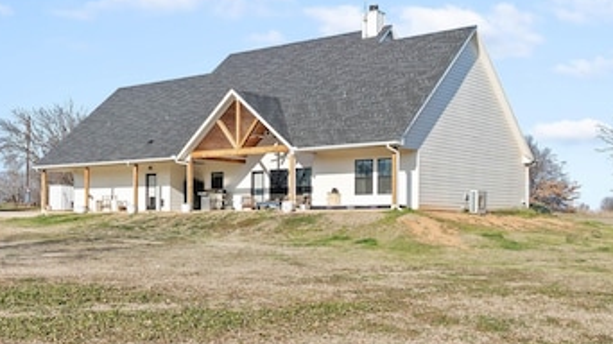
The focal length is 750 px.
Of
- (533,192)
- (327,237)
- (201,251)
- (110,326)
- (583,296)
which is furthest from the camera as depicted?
(533,192)

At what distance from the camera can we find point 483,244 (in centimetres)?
2192

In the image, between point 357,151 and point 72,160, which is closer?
point 357,151

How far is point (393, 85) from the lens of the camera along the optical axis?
31548mm

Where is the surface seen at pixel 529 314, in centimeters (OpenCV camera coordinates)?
(274, 178, 973)

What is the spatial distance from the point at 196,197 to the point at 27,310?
89.7 feet

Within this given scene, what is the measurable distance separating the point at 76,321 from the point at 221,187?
27589mm

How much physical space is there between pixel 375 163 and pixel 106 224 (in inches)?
438

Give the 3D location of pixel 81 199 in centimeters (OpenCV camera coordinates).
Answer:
(-1192, 145, 3883)

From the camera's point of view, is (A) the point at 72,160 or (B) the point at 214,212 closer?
(B) the point at 214,212

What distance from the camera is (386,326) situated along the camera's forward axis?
8.40 metres

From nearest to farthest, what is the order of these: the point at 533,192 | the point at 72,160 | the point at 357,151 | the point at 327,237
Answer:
the point at 327,237, the point at 357,151, the point at 72,160, the point at 533,192

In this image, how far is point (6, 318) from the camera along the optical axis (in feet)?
25.8

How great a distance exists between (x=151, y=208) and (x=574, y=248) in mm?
21026

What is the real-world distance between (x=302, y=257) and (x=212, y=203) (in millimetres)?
16764

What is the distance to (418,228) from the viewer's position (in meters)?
23.0

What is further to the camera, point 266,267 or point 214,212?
point 214,212

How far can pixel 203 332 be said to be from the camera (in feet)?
24.8

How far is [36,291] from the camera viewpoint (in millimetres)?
10094

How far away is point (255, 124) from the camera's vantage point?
32.9 m

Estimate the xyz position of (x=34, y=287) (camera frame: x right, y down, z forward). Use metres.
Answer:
(-3.95, 1.68, 10.50)

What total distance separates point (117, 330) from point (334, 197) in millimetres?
23454

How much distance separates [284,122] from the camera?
32.5 meters
